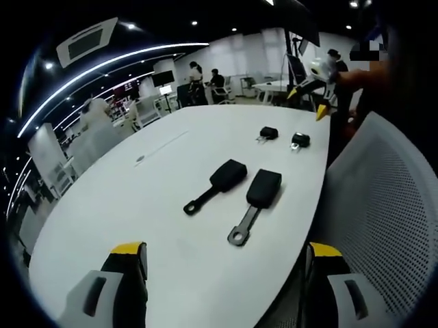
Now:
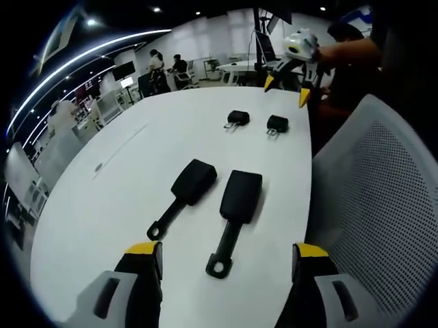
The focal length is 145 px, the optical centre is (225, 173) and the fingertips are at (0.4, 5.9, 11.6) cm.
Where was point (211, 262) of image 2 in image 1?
[233, 232]
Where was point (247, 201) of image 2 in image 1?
[268, 191]
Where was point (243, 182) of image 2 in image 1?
[266, 178]
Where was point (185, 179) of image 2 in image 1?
[222, 172]
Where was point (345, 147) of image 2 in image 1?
[350, 158]
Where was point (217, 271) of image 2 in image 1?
[236, 239]
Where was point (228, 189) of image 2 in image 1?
[255, 181]
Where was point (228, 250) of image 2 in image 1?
[248, 226]
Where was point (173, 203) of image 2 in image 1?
[209, 190]
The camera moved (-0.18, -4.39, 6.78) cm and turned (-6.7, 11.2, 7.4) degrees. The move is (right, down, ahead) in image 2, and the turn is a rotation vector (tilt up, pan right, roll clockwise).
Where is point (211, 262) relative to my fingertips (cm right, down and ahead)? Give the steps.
Match in image 1: (233, 232)
Lens distortion: too large to triangulate
Depth ≈ 16.0 cm
Right of the camera ≈ -1.8 cm
Down from the camera ≈ 11.4 cm
From the fingertips = (right, down, depth) - fingertips = (-1.8, 11.4, 16.0) - (0.4, 5.9, 11.6) = (-2.2, 5.5, 4.4) cm
Would the fingertips close on that exact spot? no
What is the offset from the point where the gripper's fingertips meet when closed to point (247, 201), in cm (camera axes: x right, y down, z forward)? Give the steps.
Match in image 1: (268, 191)
Lens distortion: small
Corrected for the turn = (268, 191) rotated by (6.7, -11.2, -7.4) degrees = (239, 170)
Shift in y = 170 - 201 = -31 px
Pixels from centre = 170 - 173 = -3 px
Depth = (focal length · move down - pixels from centre · move ahead) / shift = (145 · (-4.39) - (-3) · 6.78) / (-31) = (-636.55 - (-20.34)) / (-31) = -616.21 / (-31) = 19.9 cm
Right of the camera ≈ 3.2 cm
Down from the camera ≈ 4.0 cm
From the fingertips = (right, down, depth) - fingertips = (3.2, 4.0, 19.9) - (0.4, 5.9, 11.6) = (2.8, -1.9, 8.3) cm
Would the fingertips close on that exact spot? no
